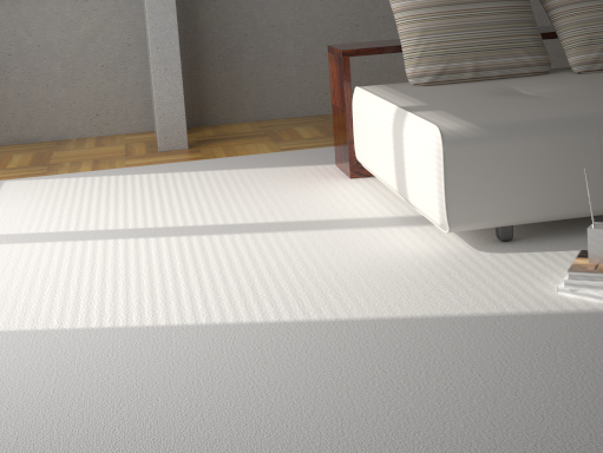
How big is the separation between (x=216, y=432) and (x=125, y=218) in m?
2.54

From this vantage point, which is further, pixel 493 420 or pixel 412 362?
pixel 412 362

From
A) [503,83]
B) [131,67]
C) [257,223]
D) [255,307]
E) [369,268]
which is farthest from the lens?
[131,67]

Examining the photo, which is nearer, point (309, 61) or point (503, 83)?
point (503, 83)

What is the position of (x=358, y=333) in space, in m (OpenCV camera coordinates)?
(0.19, 0.35, 3.50)

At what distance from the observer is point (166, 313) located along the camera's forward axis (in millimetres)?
3830

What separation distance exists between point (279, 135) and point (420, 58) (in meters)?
2.12

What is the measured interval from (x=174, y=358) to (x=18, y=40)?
486 centimetres

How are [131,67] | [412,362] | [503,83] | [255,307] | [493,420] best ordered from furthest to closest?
1. [131,67]
2. [503,83]
3. [255,307]
4. [412,362]
5. [493,420]

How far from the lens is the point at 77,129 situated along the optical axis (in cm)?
783

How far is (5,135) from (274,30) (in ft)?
7.13

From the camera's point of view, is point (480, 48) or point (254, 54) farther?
point (254, 54)

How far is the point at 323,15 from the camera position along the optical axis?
7936 millimetres

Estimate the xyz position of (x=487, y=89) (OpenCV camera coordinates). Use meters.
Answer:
(0.93, -0.68, 5.16)

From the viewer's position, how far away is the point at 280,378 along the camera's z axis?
10.5 ft

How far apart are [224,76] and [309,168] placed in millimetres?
2041

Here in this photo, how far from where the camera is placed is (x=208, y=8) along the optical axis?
25.5 ft

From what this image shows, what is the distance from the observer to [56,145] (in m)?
7.59

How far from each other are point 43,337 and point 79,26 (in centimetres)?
446

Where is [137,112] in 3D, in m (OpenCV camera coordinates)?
(-1.25, -0.86, 7.88)

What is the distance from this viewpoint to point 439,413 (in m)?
2.89

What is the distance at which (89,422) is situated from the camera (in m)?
2.98

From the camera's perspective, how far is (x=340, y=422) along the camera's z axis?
2876 millimetres
